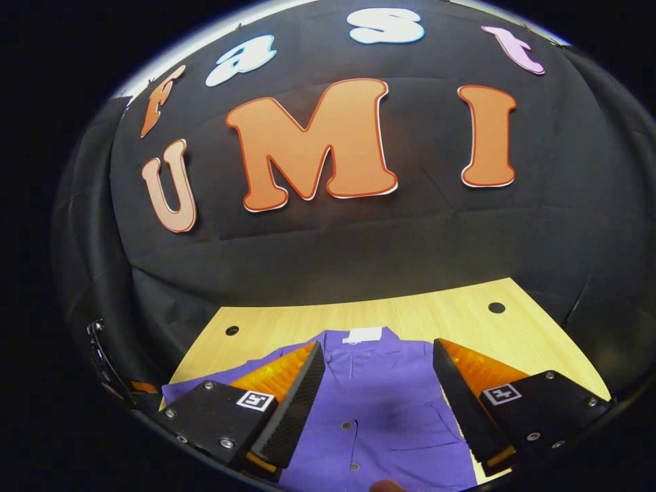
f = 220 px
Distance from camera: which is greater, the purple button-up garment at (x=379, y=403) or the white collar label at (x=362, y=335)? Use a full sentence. Between the purple button-up garment at (x=379, y=403) and the white collar label at (x=362, y=335), the more distant from the lens is the white collar label.
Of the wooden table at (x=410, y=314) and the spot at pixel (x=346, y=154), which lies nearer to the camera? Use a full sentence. Measured from the camera, the closer of the wooden table at (x=410, y=314) and the spot at pixel (x=346, y=154) is the spot at pixel (x=346, y=154).
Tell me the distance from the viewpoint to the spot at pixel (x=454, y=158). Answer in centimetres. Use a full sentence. Relative to the camera, the spot at pixel (x=454, y=158) sits at a depth of 37.9 centimetres.
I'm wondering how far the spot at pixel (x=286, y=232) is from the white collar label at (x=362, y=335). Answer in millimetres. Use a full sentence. A straight line from the white collar label at (x=362, y=335) to the spot at pixel (x=286, y=232) would be 351 millimetres long.
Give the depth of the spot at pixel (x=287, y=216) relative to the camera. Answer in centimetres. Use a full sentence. The spot at pixel (x=287, y=216) has a depth from the camera of 51.2 centimetres.
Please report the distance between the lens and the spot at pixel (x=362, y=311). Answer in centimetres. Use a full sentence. The depth of the spot at pixel (x=362, y=311) is 63.3 centimetres.
